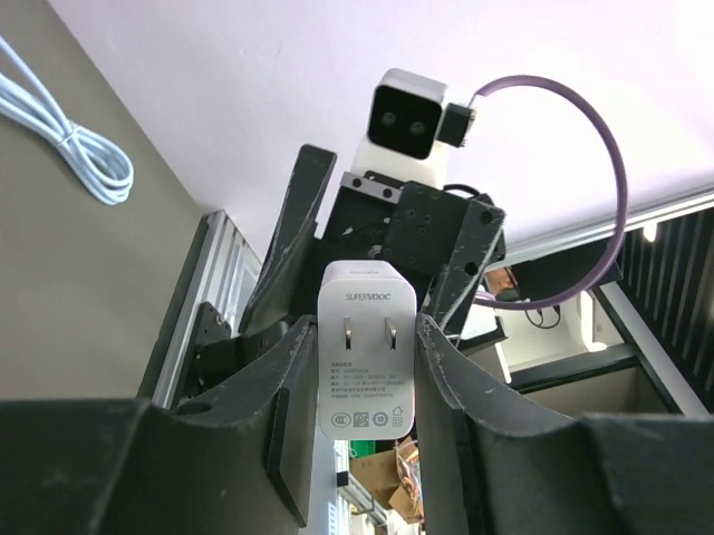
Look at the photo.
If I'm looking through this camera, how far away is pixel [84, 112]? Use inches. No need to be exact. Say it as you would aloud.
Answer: twenty inches
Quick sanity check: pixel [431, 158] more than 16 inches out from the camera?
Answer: nope
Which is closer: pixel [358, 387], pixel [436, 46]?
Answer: pixel [358, 387]
